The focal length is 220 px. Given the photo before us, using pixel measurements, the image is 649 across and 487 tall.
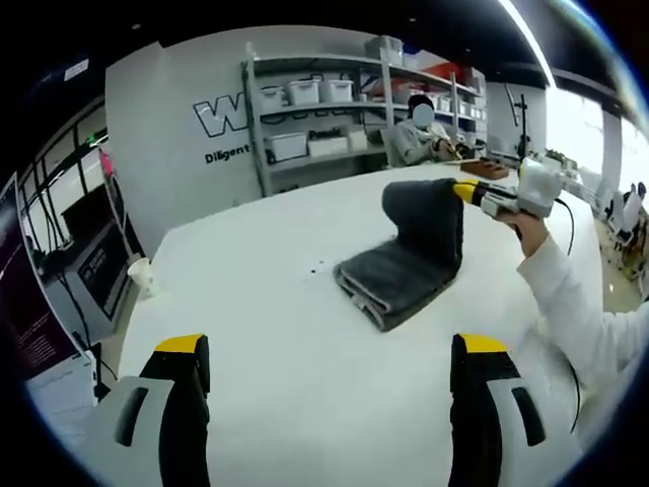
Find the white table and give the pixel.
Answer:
(274, 325)

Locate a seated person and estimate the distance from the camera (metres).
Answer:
(416, 137), 1.463 metres

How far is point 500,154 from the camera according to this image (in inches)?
55.62

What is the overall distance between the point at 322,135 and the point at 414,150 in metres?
1.488

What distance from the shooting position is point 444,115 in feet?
9.515

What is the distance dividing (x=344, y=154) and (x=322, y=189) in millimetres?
1455

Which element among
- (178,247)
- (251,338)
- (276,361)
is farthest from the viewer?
(178,247)

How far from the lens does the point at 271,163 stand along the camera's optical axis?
2.051 metres

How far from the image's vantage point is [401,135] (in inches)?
58.55

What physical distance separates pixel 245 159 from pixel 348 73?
1.826m

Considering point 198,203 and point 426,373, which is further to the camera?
point 198,203

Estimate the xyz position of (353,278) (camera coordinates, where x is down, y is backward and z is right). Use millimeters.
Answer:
(63, -384, 45)

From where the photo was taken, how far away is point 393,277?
14.47 inches

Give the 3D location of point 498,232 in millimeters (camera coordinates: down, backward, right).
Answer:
(-31, -486, 500)

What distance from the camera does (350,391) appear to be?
0.225m

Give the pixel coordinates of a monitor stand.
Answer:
[86,263]

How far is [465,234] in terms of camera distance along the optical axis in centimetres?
49.9

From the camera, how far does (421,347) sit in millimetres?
264

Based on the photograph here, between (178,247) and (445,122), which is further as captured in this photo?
(445,122)

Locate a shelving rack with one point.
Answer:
(334,107)

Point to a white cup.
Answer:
[143,276]

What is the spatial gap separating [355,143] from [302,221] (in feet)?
6.957

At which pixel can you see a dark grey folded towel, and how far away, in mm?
[400, 267], 389 mm
